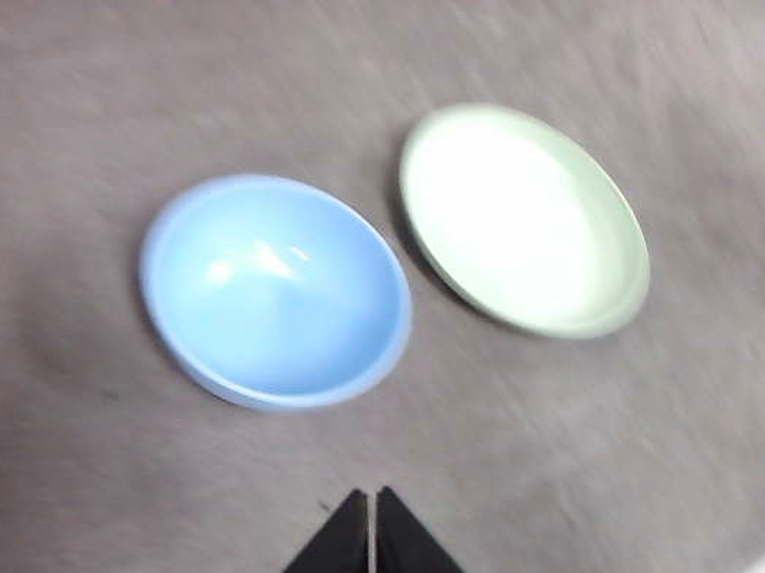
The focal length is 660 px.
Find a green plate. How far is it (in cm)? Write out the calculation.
Pixel: (525, 226)
Edge pixels: (421, 122), (622, 324)
Size in the image = sqrt((622 - 421)**2 + (324 - 122)**2) = 285 px
Physical size ~ 20.5 cm
Depth = focal length * physical size / size in the image = 660 * 20.5 / 285 = 47.5 cm
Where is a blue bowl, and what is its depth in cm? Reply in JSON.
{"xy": [277, 294], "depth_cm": 38.7}
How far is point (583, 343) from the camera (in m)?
0.47
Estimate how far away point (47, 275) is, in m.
0.35
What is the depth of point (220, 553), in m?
0.32
